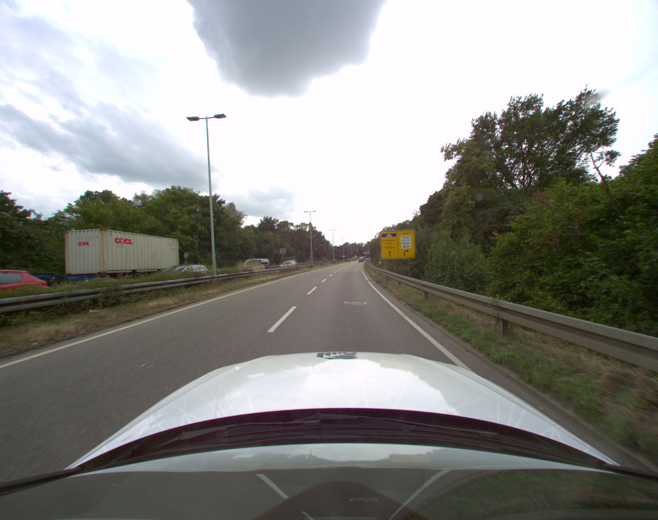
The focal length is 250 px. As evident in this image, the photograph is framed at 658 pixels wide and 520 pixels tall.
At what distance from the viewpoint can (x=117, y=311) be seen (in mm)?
7189

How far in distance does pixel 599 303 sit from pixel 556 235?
7.70 feet

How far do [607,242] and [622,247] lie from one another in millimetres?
1174

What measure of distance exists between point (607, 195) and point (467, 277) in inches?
265

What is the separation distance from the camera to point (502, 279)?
384 inches

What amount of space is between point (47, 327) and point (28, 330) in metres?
0.26

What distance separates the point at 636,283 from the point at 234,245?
4909 centimetres

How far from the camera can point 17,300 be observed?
216 inches

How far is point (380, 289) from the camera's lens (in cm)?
1313

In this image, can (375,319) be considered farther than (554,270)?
No

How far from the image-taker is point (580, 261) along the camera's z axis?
6273 millimetres

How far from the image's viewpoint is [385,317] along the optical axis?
6.64 m

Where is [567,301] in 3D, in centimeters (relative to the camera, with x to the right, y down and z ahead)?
(710, 128, 747)

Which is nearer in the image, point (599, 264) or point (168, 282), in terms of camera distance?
point (599, 264)

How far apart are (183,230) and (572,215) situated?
145ft

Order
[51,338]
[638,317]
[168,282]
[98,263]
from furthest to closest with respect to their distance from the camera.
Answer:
[98,263] > [168,282] > [638,317] > [51,338]

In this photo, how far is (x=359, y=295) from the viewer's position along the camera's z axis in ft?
35.5

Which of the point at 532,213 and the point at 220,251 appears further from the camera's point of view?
the point at 220,251

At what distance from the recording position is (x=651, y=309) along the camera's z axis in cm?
546

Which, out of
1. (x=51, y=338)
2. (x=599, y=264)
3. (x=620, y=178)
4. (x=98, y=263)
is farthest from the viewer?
(x=98, y=263)

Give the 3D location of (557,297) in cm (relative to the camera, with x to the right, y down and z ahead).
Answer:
(669, 114, 735)

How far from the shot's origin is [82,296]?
6.89m

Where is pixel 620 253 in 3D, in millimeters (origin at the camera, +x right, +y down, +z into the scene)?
(8039, -138, 6905)
